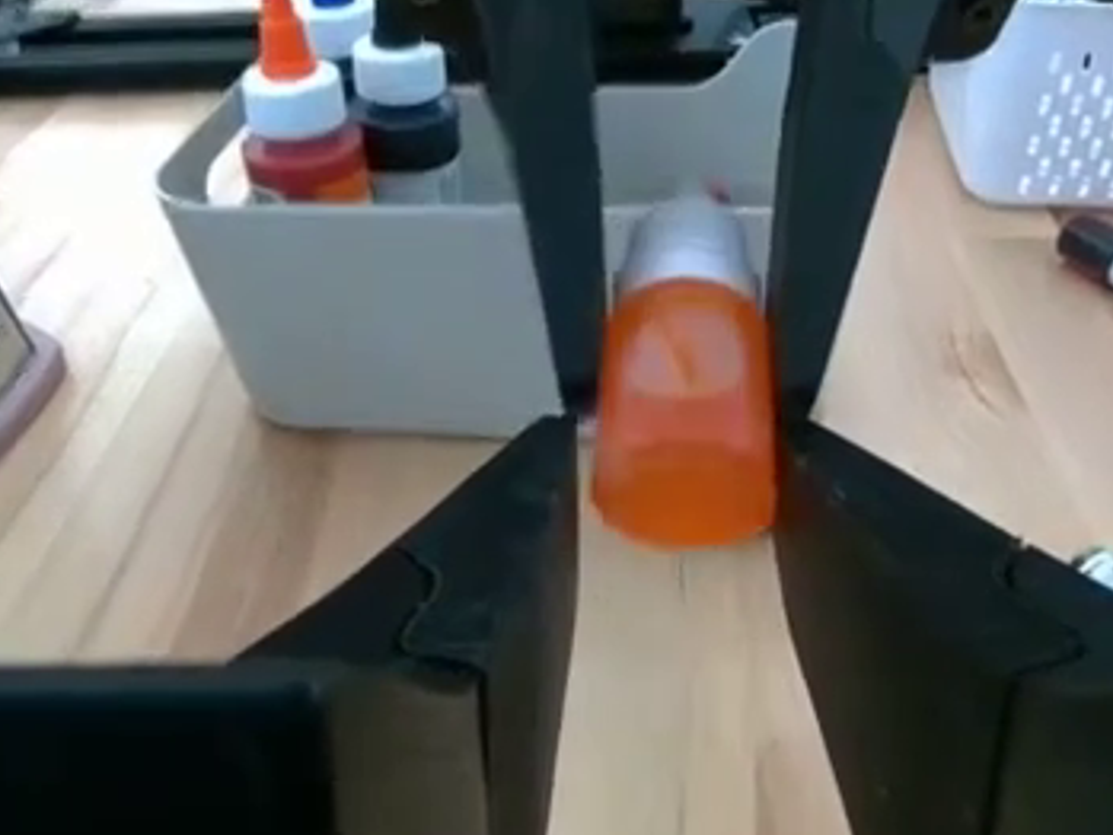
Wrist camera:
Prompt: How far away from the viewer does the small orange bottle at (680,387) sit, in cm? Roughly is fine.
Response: 10 cm

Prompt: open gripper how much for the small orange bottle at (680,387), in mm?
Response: 17 mm

